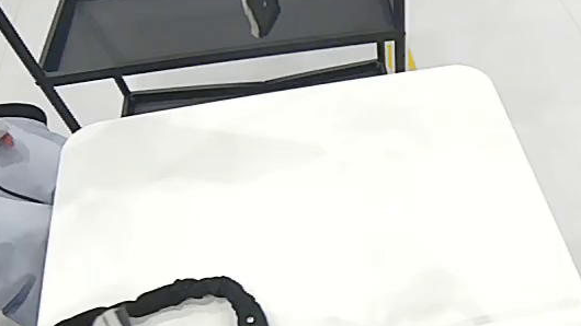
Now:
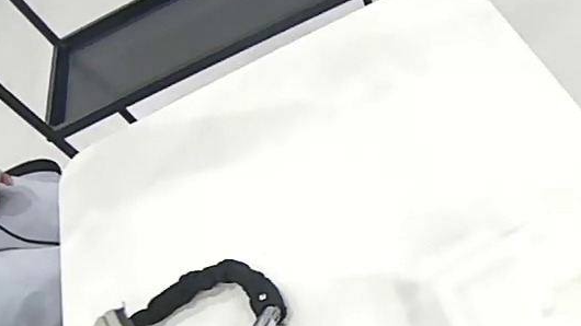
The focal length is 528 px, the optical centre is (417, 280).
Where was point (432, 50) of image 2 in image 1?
[445, 135]
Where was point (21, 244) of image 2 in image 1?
out of view
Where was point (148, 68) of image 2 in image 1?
[157, 44]
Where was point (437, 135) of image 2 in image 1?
[434, 213]
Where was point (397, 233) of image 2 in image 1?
[381, 292]
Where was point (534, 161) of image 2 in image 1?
[511, 261]
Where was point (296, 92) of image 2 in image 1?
[315, 134]
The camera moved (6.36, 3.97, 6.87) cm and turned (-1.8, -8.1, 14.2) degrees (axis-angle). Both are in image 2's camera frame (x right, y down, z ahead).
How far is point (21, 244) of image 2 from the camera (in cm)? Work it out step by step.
In image 1: out of view, so can't triangulate
Depth by eye ≈ 76.2 cm
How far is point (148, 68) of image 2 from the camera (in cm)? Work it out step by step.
In image 1: (157, 44)
Lens distortion: small
With the camera's turn undone = (157, 44) rotated by (1.8, 8.1, -14.2) degrees = (193, 99)
Disparity in x = 193 - 148 = 45 px
Pixels from centre = 193 - 417 = -224 px
Depth = (focal length · move right - pixels from centre · move ahead) / disparity = (528 · 6.36 - (-224) · 6.87) / 45 = (3358.08 - (-1538.88)) / 45 = 4896.96 / 45 = 108.8 cm
